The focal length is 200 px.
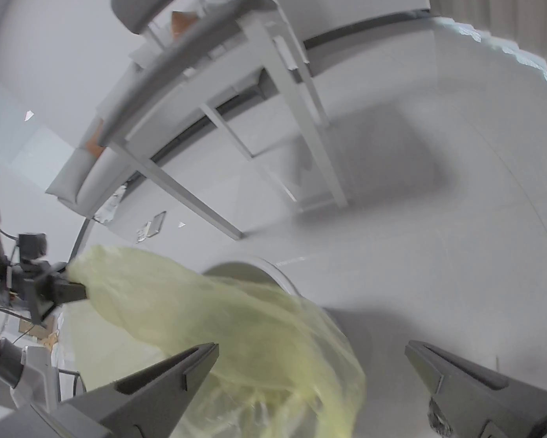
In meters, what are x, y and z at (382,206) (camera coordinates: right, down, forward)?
(0.248, -0.033, 0.427)

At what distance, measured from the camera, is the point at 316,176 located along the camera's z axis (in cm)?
59.0

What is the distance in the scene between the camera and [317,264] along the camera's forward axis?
443 mm

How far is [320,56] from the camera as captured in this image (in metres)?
1.20

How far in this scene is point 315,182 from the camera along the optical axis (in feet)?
1.90

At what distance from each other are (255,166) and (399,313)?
68.3 cm

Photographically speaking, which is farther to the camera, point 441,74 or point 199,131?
point 199,131

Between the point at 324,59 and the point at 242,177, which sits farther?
the point at 324,59

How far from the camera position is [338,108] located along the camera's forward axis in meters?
0.73

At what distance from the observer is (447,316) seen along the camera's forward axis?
0.25 metres

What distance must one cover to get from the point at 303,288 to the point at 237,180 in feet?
1.74

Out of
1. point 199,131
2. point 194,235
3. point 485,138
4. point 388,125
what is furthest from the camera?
point 199,131

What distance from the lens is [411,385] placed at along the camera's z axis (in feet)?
0.72

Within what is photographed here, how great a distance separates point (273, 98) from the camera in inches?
43.39

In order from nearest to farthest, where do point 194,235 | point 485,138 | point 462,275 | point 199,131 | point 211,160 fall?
1. point 462,275
2. point 485,138
3. point 194,235
4. point 211,160
5. point 199,131

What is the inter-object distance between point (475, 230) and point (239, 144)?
0.79 meters

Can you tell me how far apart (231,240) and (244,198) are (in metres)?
0.16

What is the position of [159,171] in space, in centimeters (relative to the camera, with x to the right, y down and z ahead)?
(-25.6, -10.9, 43.6)

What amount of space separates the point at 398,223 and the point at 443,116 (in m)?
0.41

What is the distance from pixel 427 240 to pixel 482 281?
0.441 ft

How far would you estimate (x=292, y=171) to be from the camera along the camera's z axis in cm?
65.6

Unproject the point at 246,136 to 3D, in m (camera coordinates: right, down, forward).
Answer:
(-0.142, -0.408, 0.993)

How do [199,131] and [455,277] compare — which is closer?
[455,277]
